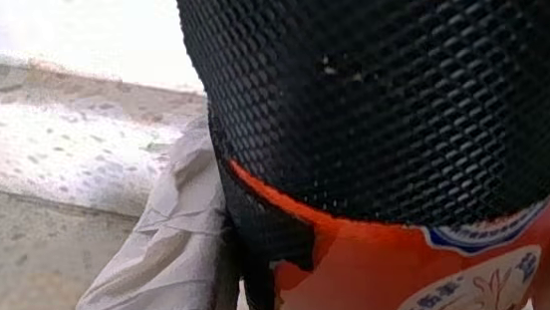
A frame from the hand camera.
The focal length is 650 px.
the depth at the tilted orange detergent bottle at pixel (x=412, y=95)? 6.5 cm.
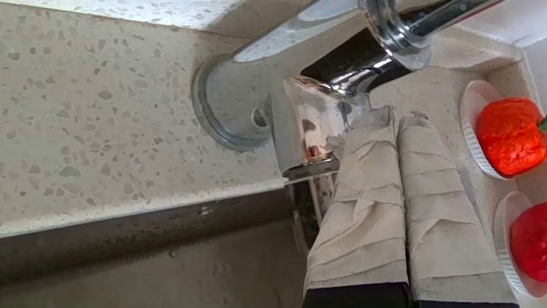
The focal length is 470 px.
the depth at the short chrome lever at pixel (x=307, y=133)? 19.3 cm.
